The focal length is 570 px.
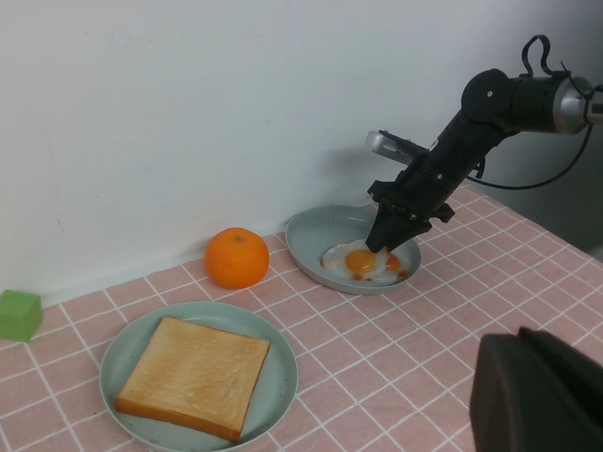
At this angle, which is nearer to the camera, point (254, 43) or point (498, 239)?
point (254, 43)

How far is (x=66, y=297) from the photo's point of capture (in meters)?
0.616

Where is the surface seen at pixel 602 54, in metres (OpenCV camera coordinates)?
(0.588, -0.335, 1.125)

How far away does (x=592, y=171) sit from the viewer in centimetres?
145.0

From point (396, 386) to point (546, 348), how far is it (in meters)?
0.508

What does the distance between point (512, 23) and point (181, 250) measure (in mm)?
605

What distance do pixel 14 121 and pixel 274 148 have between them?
300mm

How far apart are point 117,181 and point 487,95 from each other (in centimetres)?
40.2

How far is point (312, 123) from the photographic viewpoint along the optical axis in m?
0.719

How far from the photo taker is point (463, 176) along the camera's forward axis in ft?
2.151

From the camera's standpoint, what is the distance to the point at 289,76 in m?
0.653

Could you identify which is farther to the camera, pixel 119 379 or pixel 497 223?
pixel 497 223

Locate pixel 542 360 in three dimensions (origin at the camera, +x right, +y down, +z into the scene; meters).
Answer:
(0.043, 0.024, 0.103)

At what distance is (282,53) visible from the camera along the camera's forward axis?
0.628m

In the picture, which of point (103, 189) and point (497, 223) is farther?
point (497, 223)

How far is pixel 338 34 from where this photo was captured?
66.5 centimetres

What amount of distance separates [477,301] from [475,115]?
24.9 centimetres

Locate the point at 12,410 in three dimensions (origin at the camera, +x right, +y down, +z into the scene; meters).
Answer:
(-0.250, 0.160, 0.490)

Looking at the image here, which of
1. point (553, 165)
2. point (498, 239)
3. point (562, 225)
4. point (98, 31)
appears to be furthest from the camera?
point (562, 225)

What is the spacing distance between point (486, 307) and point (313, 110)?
0.333m

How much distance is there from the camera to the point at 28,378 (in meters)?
0.520

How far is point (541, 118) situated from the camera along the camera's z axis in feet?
1.934

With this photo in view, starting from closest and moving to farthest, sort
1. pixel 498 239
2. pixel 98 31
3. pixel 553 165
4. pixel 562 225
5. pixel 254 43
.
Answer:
pixel 98 31
pixel 254 43
pixel 498 239
pixel 553 165
pixel 562 225
